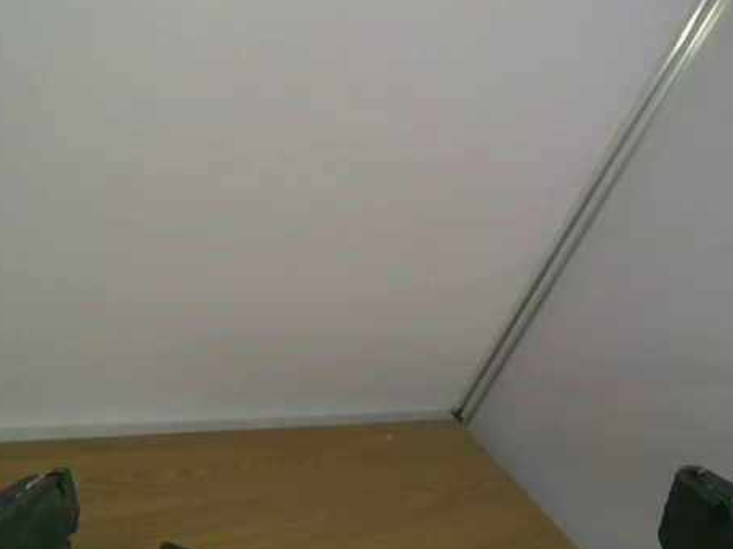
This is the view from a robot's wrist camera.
Operator: Between point (189, 373) and point (621, 464), which is further from where the shot was taken? Tell me briefly.
Robot: It's point (621, 464).
Operator: Q: distance between point (621, 464) and point (197, 485)? No need to be exact. Tell me briefly.
Robot: Straight line: 22 in.
Operator: What's the distance from my viewpoint to point (519, 132)? No need to be exact. Tell me briefly.
Robot: Somewhere near 31 in.
Operator: Relative to the camera, is point (680, 8) farther off than point (197, 485)? (yes/no)
Robot: Yes.
Operator: Quick one: depth of point (356, 343)? No need to be exact. Tell me briefly.
Robot: It's about 32 in away.
